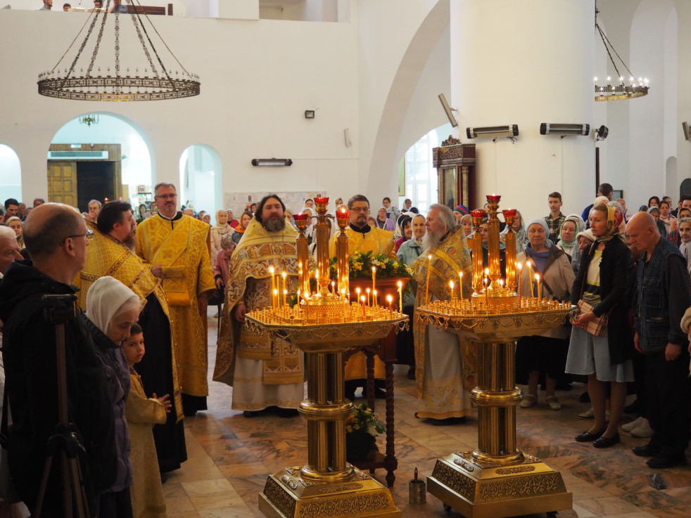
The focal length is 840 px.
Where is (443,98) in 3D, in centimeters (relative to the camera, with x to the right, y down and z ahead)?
(169, -277, 1447)

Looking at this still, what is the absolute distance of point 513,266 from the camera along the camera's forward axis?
4565 mm

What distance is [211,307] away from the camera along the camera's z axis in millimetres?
14497

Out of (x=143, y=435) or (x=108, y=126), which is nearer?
(x=143, y=435)

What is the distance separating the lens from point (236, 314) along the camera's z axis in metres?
6.59

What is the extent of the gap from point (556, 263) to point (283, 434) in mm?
2531

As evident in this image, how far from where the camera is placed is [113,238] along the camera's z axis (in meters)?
5.20

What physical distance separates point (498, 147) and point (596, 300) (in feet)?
27.3

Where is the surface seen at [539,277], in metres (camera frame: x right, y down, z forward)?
(0.99, 0.09, 4.31)

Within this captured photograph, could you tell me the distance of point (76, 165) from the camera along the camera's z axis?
23255 millimetres

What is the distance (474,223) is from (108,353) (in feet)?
7.21

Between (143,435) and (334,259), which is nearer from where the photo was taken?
(143,435)

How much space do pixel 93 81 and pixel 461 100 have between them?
19.8ft

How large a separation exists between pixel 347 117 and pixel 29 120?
7.08 metres

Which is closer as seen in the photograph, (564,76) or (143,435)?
(143,435)

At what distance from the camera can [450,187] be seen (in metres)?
14.8

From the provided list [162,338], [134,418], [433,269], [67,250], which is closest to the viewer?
[67,250]

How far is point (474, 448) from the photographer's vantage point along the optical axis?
5619 millimetres

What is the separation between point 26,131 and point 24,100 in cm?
63

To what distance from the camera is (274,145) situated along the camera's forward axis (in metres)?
19.4

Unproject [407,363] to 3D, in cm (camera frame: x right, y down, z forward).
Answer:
(59, 100, 805)

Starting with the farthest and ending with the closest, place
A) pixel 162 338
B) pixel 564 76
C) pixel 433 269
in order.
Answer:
pixel 564 76
pixel 433 269
pixel 162 338

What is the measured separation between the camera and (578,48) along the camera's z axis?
528 inches
